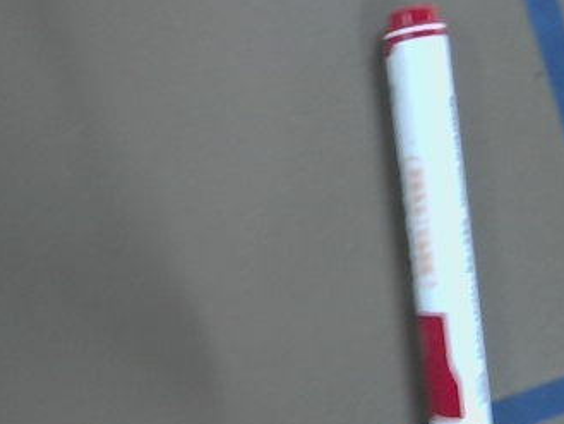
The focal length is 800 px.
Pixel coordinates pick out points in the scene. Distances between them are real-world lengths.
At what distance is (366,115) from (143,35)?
2.59 inches

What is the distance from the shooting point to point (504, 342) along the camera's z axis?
23.4cm

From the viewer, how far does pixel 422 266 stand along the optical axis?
0.718ft

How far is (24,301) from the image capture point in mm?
210

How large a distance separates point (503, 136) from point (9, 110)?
13.8 cm

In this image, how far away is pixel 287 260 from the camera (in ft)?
0.73

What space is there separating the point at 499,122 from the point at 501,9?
3.2 centimetres

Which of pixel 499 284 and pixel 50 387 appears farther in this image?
pixel 499 284

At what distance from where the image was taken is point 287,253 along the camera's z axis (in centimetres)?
22.2

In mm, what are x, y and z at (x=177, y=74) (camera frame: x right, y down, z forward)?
(-29, -38, 215)

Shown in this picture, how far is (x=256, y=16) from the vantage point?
0.718ft

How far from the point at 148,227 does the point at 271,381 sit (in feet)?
0.18

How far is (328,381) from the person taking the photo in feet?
0.74

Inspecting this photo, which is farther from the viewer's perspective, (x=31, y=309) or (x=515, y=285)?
(x=515, y=285)

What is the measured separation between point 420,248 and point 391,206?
1.6cm

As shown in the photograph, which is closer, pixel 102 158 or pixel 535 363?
pixel 102 158

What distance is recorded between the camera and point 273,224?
221 mm

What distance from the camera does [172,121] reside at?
216mm

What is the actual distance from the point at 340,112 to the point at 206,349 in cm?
7.5

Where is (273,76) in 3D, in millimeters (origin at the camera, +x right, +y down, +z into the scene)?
(-2, -38, 220)

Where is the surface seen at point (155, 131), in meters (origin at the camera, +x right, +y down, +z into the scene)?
(-0.035, -0.022, 0.215)
